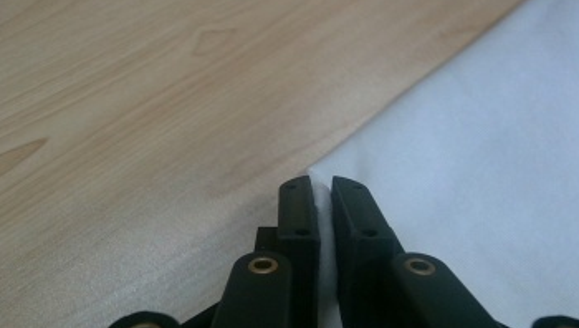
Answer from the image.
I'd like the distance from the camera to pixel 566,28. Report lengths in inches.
About 5.9 in
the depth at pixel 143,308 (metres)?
About 0.101 m
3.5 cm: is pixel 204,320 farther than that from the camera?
Yes
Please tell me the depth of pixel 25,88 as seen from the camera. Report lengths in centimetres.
About 13.7 cm
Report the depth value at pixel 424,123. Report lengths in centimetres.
About 11.7 cm
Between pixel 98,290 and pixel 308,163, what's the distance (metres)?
About 0.075 m
